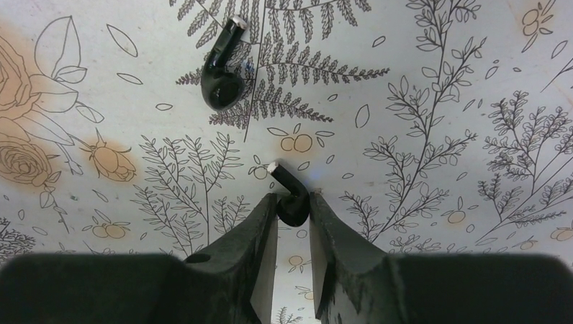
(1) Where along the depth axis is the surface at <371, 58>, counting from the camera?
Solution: 112 mm
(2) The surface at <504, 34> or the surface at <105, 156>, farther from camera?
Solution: the surface at <105, 156>
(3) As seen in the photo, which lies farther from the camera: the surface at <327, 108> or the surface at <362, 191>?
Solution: the surface at <362, 191>
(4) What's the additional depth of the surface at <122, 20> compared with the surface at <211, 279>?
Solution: 61 mm
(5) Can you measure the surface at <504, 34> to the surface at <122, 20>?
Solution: 132 mm
